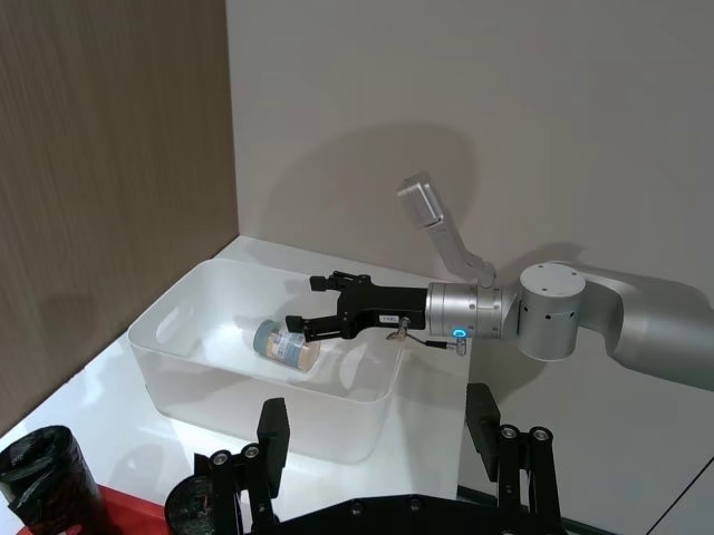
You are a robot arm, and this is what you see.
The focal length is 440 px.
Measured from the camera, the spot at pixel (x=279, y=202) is 33.7 in away.
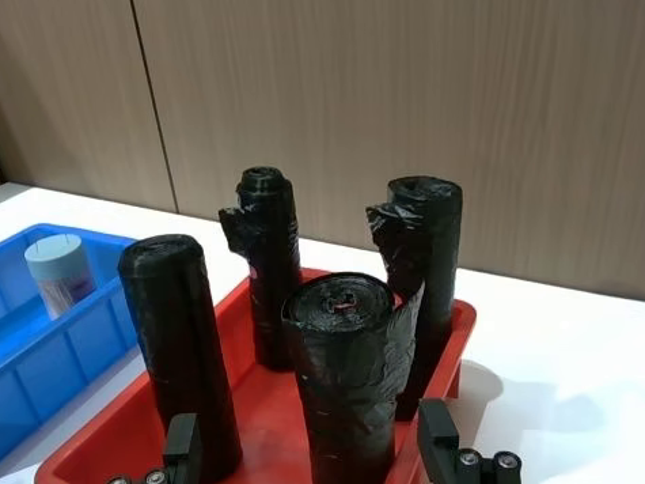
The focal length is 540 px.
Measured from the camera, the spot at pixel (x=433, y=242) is 12.5 in away.
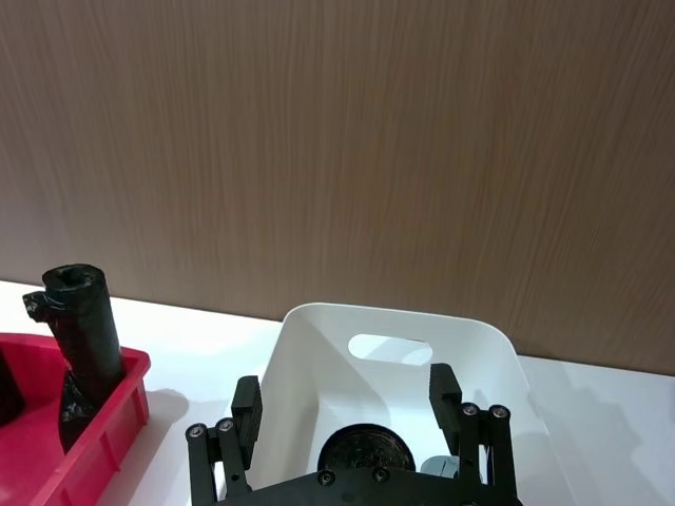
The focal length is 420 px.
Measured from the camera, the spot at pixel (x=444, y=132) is 15.7 in away.
